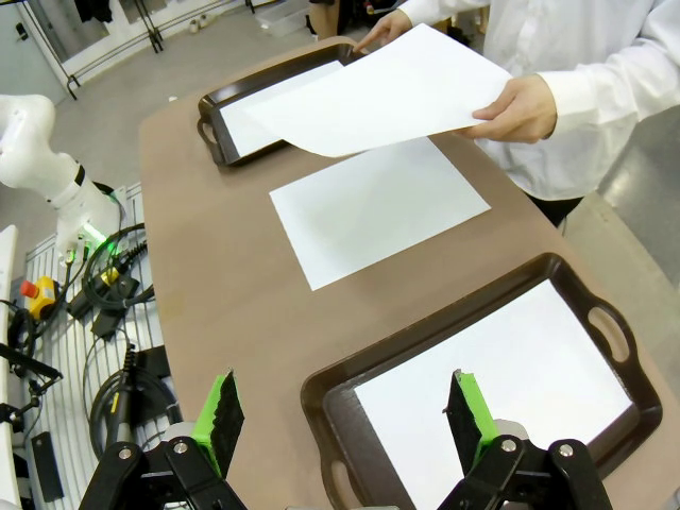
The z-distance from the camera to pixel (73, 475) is 0.552m.
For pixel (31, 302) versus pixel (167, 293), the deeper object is pixel (31, 302).
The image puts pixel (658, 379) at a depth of 0.374m.
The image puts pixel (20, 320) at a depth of 0.711m.
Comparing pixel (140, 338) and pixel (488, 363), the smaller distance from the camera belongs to pixel (488, 363).
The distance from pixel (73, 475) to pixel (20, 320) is 0.420m.
